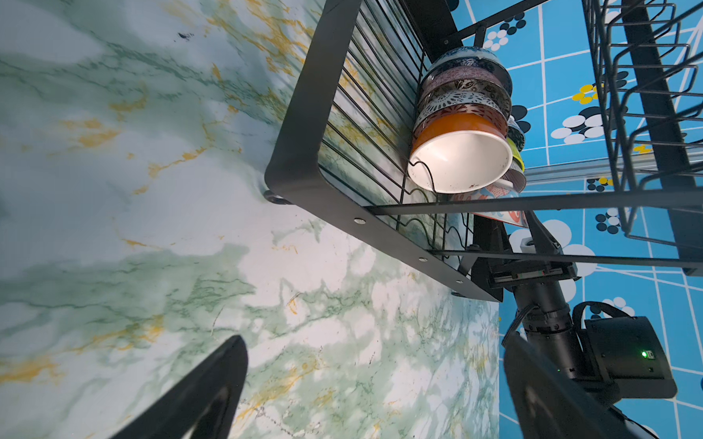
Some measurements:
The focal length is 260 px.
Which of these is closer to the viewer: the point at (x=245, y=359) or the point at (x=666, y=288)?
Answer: point at (x=245, y=359)
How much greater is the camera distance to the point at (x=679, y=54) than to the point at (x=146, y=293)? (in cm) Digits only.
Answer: 22.5
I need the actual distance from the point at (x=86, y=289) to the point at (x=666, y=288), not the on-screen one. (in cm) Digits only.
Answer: 90.8
